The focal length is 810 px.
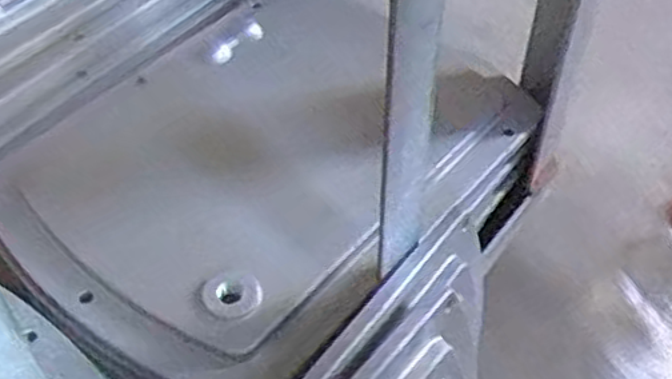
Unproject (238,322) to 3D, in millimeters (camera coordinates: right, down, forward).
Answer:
(-60, 81, 499)

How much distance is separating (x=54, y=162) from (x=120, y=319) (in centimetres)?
14.4

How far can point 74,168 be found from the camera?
587 millimetres

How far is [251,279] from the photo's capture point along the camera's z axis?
20.24 inches

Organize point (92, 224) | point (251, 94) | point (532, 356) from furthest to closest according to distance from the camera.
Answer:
1. point (532, 356)
2. point (251, 94)
3. point (92, 224)

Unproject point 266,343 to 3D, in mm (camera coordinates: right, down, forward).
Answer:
(-43, 94, 497)

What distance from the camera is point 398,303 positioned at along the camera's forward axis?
1.565ft

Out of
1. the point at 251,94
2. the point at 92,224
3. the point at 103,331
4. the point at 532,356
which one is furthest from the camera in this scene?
the point at 532,356

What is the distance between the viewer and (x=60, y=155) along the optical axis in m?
0.593

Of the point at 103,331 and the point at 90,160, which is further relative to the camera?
the point at 90,160

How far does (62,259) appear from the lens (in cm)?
53.8

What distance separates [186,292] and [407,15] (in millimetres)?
257

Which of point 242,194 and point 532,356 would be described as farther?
point 532,356

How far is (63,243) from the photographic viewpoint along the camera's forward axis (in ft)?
1.790

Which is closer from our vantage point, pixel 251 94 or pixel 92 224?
pixel 92 224

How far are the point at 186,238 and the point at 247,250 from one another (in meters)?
0.043

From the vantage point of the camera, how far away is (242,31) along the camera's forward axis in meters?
0.666

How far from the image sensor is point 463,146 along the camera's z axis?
1.951ft

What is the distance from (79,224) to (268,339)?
15.7 centimetres

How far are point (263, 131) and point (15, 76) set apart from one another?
0.592ft

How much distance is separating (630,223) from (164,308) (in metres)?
0.680

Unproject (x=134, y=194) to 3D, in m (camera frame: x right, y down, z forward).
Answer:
(-0.139, 0.003, 0.571)

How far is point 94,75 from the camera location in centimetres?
63.5
